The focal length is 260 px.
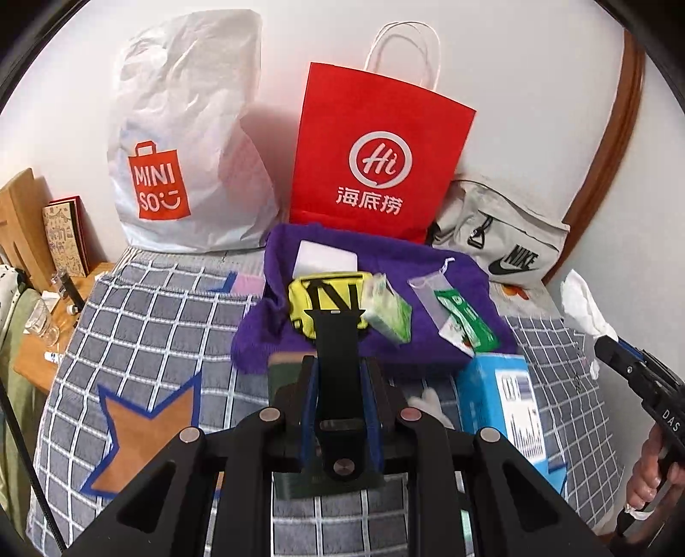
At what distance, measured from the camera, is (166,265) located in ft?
1.027

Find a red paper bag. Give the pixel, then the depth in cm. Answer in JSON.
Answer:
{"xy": [377, 154], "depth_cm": 31.2}

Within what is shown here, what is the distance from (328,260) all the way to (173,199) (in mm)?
211

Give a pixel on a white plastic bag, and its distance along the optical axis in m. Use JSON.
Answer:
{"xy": [188, 142], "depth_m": 0.202}

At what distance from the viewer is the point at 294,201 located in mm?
373

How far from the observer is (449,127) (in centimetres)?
27.7

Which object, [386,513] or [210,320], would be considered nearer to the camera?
[386,513]

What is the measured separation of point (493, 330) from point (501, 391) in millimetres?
134

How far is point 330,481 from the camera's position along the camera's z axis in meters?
0.149

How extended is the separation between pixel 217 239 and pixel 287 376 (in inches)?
8.72

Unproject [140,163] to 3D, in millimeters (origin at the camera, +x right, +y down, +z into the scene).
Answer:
(-224, -152, 206)

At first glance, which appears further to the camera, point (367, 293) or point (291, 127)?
point (291, 127)

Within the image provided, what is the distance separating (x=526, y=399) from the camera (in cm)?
22.6

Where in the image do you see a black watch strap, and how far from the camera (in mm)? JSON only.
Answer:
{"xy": [336, 342], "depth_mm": 131}

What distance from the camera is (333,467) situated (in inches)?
4.36

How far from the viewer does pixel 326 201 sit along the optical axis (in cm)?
36.9

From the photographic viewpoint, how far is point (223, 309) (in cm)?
29.7

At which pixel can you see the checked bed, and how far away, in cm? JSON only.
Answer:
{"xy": [150, 325], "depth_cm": 25.5}

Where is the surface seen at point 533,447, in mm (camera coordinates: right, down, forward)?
(209, 160, 188)

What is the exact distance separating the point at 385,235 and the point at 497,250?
0.211 m

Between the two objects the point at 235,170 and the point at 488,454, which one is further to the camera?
the point at 235,170
